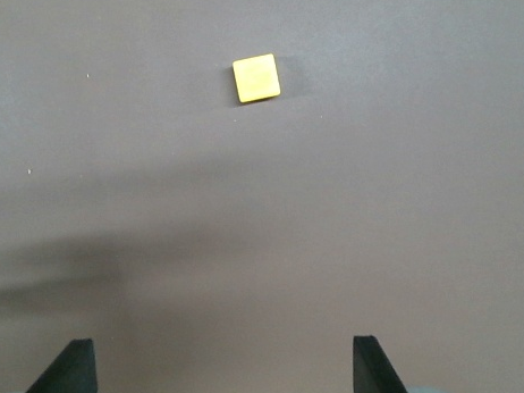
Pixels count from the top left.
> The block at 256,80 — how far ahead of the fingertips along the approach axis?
Approx. 38.3 cm.
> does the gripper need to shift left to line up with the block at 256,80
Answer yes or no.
No.
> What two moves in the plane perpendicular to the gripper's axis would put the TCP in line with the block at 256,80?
Right 1.8 cm / up 14.2 cm.
